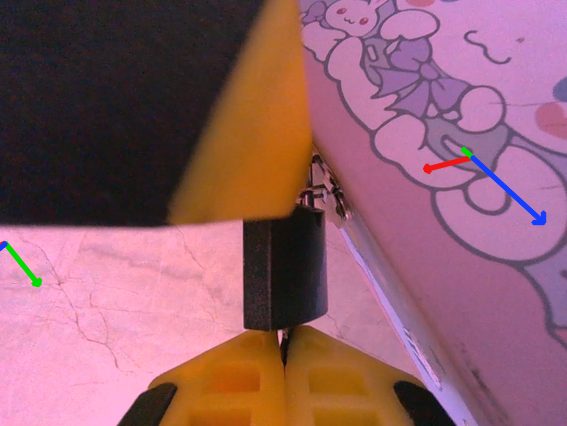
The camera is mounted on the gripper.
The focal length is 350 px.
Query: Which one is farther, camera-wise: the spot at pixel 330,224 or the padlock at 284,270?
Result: For the spot at pixel 330,224 versus the padlock at 284,270, the deeper object is the spot at pixel 330,224.
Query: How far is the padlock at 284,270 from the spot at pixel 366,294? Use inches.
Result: Measured in 3D, the distance from the padlock at 284,270 to the spot at pixel 366,294 is 2.6 inches.
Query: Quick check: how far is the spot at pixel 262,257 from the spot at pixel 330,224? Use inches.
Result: The distance of the spot at pixel 262,257 from the spot at pixel 330,224 is about 2.9 inches.
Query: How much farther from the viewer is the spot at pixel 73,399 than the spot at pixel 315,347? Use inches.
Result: From the viewpoint, the spot at pixel 73,399 is farther than the spot at pixel 315,347 by approximately 2.3 inches.
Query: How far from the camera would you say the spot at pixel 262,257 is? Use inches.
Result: The camera sees the spot at pixel 262,257 at a depth of 2.8 inches.
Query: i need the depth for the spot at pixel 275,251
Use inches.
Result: The spot at pixel 275,251 lies at roughly 2.8 inches from the camera.
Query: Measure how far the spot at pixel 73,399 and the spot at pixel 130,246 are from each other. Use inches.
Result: Going straight from the spot at pixel 73,399 to the spot at pixel 130,246 covers 2.5 inches.
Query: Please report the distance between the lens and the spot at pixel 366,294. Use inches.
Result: The distance between the camera and the spot at pixel 366,294 comes out to 5.0 inches.
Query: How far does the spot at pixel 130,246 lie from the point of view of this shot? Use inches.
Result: Relative to the camera, the spot at pixel 130,246 sits at a depth of 6.3 inches.
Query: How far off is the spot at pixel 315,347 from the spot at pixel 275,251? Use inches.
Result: The distance from the spot at pixel 275,251 to the spot at pixel 315,347 is 1.0 inches.
